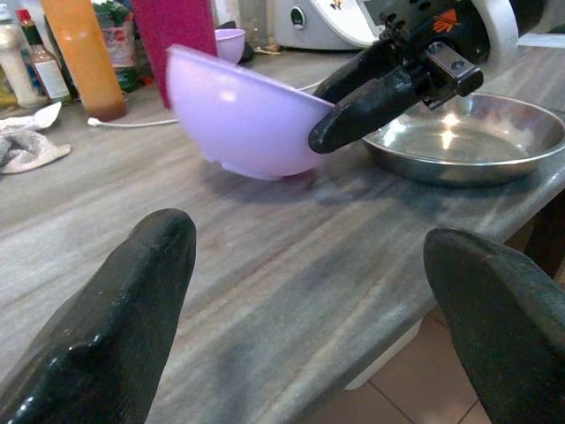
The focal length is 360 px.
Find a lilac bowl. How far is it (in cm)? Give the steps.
Pixel: (250, 123)
Edge pixels: (169, 94), (307, 145)
Apparent size = √((307 - 169)² + (145 - 94)²) = 147 px
Actual size ≈ 9.3 cm
Distance = focal length × actual size / apparent size = 360 × 9.3 / 147 = 22.8 cm
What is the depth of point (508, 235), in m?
0.225
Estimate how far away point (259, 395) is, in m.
0.147
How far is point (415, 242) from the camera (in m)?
0.215
